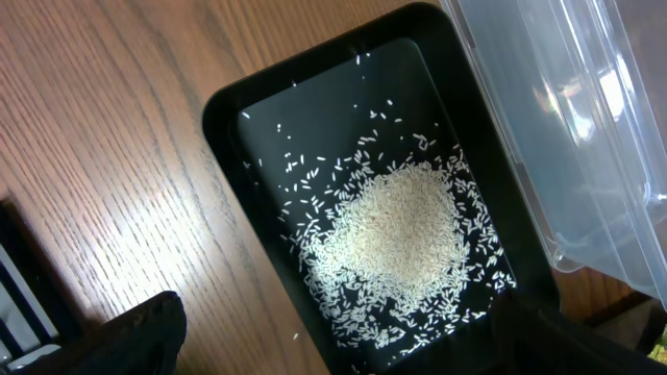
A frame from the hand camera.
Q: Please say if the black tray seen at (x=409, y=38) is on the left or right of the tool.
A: Right.
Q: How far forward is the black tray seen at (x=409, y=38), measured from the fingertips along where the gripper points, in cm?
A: 21.8 cm.
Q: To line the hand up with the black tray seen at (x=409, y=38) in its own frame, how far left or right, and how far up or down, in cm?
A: Right 5.7 cm, up 6.2 cm.
